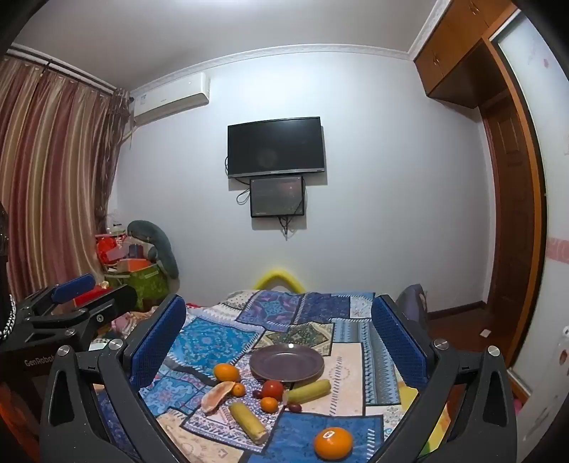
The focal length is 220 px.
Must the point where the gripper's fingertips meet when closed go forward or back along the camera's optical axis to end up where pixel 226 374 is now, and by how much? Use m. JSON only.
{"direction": "forward", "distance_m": 0.296}

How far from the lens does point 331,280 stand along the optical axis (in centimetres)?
161.6

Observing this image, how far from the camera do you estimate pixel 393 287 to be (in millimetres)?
1552

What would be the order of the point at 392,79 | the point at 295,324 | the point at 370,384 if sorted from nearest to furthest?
the point at 370,384, the point at 295,324, the point at 392,79

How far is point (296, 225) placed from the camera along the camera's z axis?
161.8 centimetres

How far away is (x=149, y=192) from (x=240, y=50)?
1.588 meters

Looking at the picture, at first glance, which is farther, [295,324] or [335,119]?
[335,119]

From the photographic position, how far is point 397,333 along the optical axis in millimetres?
84

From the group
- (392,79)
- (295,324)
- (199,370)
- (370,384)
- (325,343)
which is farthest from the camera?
(392,79)

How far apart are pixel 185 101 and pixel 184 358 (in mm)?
1935

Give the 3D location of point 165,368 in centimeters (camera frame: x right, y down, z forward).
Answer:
(-30.3, 35.7, 45.8)

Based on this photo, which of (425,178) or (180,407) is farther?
(425,178)

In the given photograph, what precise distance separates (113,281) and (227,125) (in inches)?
61.98

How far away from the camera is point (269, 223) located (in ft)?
5.397

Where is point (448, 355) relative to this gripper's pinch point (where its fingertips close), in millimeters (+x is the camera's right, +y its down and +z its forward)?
(64, 9, -74)

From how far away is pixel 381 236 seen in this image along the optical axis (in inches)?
60.32

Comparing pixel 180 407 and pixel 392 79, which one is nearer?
pixel 180 407

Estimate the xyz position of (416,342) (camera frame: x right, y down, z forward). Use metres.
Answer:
(0.057, 0.044, 0.070)

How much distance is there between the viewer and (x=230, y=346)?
0.607 meters

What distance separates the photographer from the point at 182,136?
168.1cm

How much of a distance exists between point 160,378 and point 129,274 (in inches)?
48.46

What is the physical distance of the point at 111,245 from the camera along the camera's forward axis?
1.487 meters

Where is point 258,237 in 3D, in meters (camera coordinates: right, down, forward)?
(-0.150, 0.011, 1.667)

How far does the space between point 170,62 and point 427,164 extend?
2507 millimetres

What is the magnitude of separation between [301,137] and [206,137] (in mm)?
797

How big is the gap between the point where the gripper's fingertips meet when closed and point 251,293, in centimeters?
84.0

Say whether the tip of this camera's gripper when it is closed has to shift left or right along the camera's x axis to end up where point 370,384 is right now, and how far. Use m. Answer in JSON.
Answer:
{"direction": "right", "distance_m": 0.215}
